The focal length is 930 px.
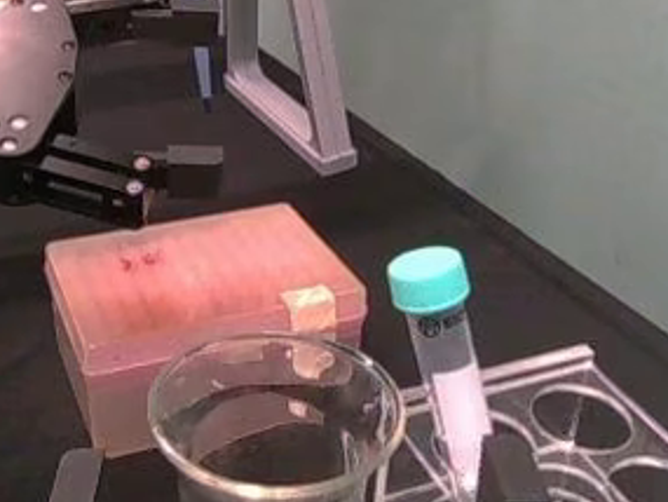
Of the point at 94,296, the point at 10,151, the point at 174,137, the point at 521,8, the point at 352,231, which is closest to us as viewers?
the point at 10,151

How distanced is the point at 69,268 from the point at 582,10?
0.719m

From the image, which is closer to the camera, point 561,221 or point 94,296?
point 94,296

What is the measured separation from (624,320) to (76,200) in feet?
0.940

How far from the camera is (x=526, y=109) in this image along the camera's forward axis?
1055 millimetres

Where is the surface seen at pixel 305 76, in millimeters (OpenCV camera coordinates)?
(-18, -109, 566)

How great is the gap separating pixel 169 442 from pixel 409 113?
114.4cm

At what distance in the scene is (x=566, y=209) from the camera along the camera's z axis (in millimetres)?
1044

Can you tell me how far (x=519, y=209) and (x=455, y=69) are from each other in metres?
0.193

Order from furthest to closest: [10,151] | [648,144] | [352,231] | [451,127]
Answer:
1. [451,127]
2. [648,144]
3. [352,231]
4. [10,151]

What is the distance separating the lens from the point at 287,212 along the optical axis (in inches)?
16.78

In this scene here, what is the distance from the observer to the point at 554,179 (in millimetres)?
1046

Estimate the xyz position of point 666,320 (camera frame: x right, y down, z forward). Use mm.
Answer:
(328, 66, 955)

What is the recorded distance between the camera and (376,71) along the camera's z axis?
1.321 m

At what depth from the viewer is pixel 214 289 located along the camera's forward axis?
0.369 m

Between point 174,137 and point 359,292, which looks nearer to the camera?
point 359,292

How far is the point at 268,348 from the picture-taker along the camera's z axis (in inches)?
7.04

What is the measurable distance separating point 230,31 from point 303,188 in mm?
172

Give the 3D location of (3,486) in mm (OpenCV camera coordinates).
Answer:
(-123, 87, 343)

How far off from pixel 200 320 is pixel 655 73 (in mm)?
667

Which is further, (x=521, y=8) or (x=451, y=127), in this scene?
(x=451, y=127)

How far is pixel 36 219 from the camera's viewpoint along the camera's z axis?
1.678 feet

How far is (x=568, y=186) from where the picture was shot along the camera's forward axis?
1.031 meters
